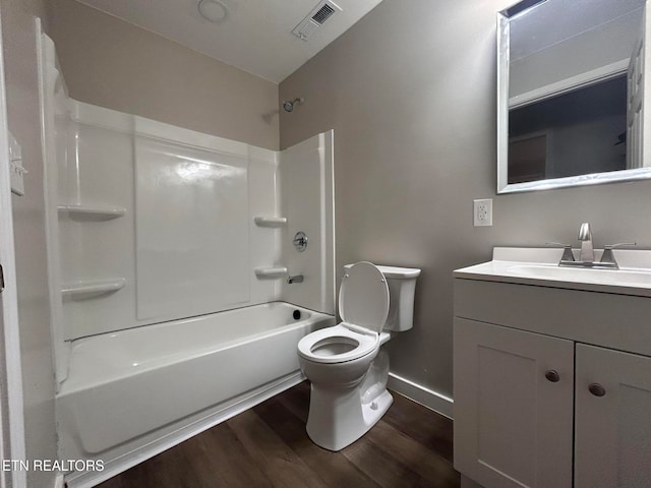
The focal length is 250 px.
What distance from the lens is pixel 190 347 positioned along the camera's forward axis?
6.14ft

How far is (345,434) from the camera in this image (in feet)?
3.95

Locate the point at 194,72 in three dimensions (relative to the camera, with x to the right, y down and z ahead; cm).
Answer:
(-103, -135, 199)

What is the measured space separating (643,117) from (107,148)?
2637 mm

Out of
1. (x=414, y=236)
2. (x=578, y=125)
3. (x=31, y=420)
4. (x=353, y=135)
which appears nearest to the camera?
(x=31, y=420)

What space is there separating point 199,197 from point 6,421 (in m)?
1.70

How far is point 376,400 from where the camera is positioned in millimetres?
1460

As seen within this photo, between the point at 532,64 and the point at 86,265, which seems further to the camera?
the point at 86,265

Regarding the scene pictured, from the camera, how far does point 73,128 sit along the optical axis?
151cm

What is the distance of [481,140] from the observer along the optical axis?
4.02 ft

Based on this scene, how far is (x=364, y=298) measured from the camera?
151 cm

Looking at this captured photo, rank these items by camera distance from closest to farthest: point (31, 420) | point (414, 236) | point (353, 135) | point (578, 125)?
point (31, 420)
point (578, 125)
point (414, 236)
point (353, 135)

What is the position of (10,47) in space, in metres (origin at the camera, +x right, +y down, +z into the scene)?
(-0.77, -0.48, 0.62)

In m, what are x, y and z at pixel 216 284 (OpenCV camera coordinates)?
(-0.89, 0.33, 2.06)

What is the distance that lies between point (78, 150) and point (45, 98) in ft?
2.23

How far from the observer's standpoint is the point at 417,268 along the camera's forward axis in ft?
4.86

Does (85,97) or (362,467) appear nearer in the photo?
(362,467)

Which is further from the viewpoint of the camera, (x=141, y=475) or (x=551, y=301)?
(x=141, y=475)

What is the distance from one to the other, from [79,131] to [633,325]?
8.48ft

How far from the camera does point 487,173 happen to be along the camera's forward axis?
1210mm

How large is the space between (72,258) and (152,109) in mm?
1130

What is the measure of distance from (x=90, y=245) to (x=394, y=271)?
186cm

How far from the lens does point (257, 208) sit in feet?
7.59
